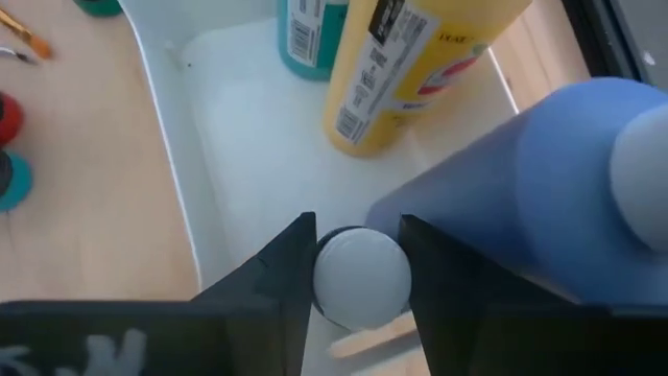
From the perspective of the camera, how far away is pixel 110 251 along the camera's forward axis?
178 mm

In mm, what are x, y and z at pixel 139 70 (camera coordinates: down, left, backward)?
(-70, 114, -199)

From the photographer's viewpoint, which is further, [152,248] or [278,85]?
[278,85]

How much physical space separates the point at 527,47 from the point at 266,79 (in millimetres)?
182

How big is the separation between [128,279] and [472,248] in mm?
172

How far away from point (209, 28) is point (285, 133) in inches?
3.08

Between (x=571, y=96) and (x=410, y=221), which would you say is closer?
(x=571, y=96)

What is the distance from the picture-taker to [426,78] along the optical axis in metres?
0.11

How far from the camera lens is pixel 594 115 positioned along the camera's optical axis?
62 millimetres

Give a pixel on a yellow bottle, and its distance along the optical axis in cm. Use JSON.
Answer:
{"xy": [418, 63], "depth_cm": 10.3}

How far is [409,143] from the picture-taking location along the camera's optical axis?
0.676 ft

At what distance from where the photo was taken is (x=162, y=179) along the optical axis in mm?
188

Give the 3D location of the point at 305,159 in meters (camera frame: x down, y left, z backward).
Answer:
(-0.017, 0.015, -0.197)

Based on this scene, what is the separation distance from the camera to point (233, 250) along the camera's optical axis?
0.18 m

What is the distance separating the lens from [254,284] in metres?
0.06

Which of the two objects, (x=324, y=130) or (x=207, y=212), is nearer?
(x=207, y=212)

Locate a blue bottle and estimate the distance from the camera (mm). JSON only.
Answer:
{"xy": [553, 198], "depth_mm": 60}

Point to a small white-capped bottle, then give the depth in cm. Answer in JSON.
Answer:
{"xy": [360, 274], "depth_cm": 8.7}

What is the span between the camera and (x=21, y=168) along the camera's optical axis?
177 mm

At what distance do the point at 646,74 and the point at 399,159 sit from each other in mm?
181
